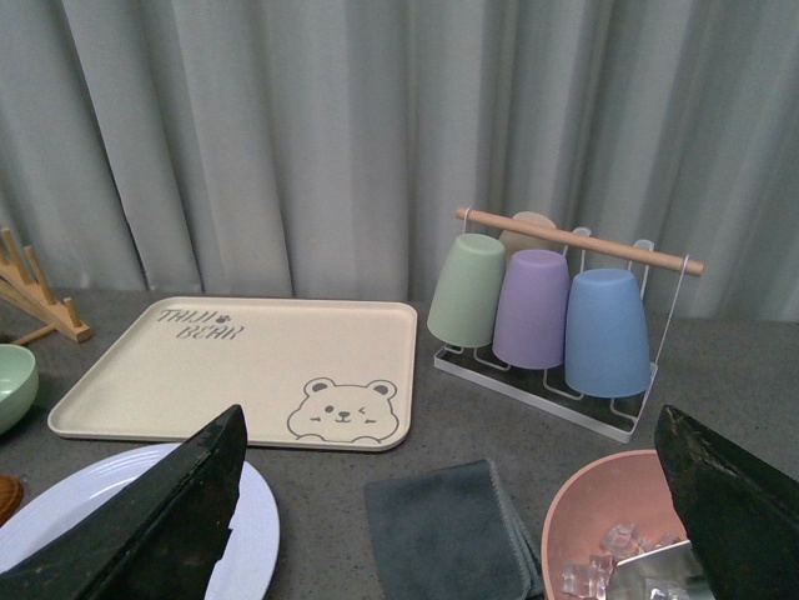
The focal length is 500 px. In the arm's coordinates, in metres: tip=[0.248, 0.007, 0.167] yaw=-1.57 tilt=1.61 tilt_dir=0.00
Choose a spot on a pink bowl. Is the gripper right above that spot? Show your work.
Pink bowl: pixel (606, 533)
Going straight down, the gripper lands: below the image
Offset right in the image ~ 0.138 m
Offset up in the image ~ 0.169 m
Image right, in the arm's axes = (cos(yaw), sin(yaw)) = (cos(-1.57), sin(-1.57)) = (0.001, -1.000)
Image up, in the arm's axes = (-sin(yaw), cos(yaw)) = (1.000, 0.001)
Move = offset right * image right + offset up * image up = 0.138 * (0.001, -1.000) + 0.169 * (1.000, 0.001) = (0.169, -0.138) m
New position = tip + move = (0.248, 0.007) + (0.169, -0.138) = (0.417, -0.131) m
Distance to move = sqrt(0.169**2 + (-0.138)**2) = 0.218 m
Lined up (within 0.02 m)? 0.218 >= 0.02, so no
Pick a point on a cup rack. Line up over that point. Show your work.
Cup rack: pixel (603, 244)
Going straight down, the gripper lands: below the image
Offset right in the image ~ 0.190 m
Offset up in the image ~ 0.389 m
Image right, in the arm's axes = (cos(yaw), sin(yaw)) = (cos(-1.57), sin(-1.57)) = (0.001, -1.000)
Image up, in the arm's axes = (-sin(yaw), cos(yaw)) = (1.000, 0.001)
Move = offset right * image right + offset up * image up = 0.190 * (0.001, -1.000) + 0.389 * (1.000, 0.001) = (0.389, -0.190) m
New position = tip + move = (0.248, 0.007) + (0.389, -0.190) = (0.637, -0.183) m
Distance to move = sqrt(0.389**2 + (-0.190)**2) = 0.433 m
Lined up before the move (within 0.02 m)? 0.433 >= 0.02, so no
